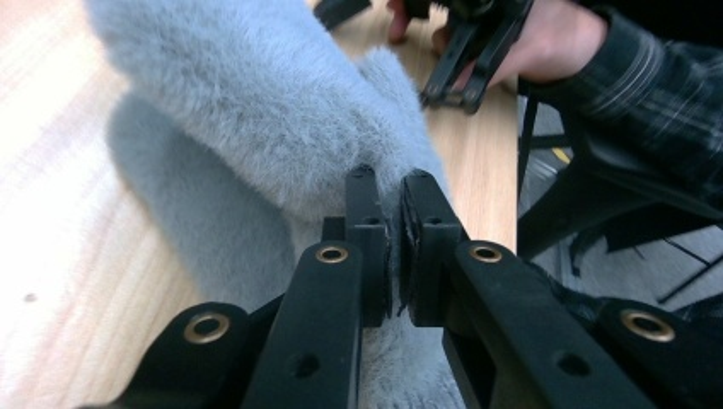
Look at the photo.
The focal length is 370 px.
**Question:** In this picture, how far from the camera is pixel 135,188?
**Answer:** The depth is 0.169 meters.

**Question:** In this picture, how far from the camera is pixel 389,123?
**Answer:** The depth is 0.126 meters.

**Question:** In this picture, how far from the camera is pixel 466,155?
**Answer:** The depth is 0.276 meters.

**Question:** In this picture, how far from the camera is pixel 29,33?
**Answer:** The depth is 0.180 meters.

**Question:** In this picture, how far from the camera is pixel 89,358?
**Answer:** The depth is 0.137 meters.

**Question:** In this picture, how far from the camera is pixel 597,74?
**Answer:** The depth is 0.269 meters.

